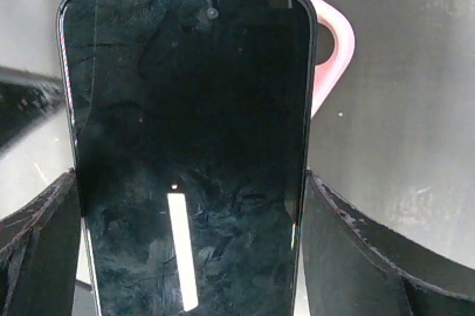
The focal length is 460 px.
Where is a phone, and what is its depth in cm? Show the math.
Pixel: (186, 178)
Edge pixels: (78, 178), (304, 181)
Size in the image = √((304 − 78)² + (181 − 178)²) = 226 px
True size ≈ 6.9 cm
Depth = focal length × true size / size in the image = 460 × 6.9 / 226 = 14.0 cm
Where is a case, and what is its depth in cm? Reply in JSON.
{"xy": [332, 60], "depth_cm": 17.2}
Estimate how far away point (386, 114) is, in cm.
16.9
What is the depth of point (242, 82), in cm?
12.7
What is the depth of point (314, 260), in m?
0.12
